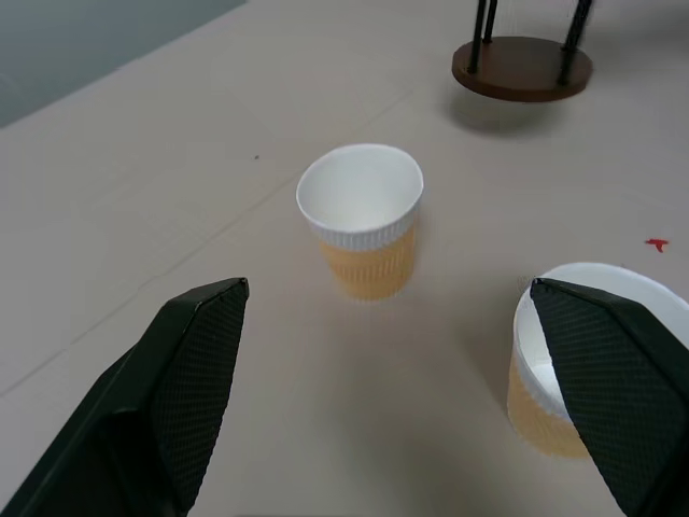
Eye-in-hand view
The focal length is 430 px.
Measure pixel (489, 418) to pixel (247, 228), straight line. Report lengths in cm.
about 23.4 cm
Could you estimate how far pixel (489, 418) is from the camera in cm?
about 23.2 cm
How far into the scene is pixel (45, 389), counting from the camera in cm?
about 30.1 cm
whats closer to the camera pixel (365, 324) or pixel (247, 228)
pixel (365, 324)
Check if pixel (668, 297) is closer to camera than pixel (120, 382). (Y/N)
N
how far away is pixel (534, 459) from the camera in this shot
Report lengths in cm.
about 21.4 cm
Between pixel (534, 459) and pixel (45, 389), how far is it in cm?
about 32.3 cm
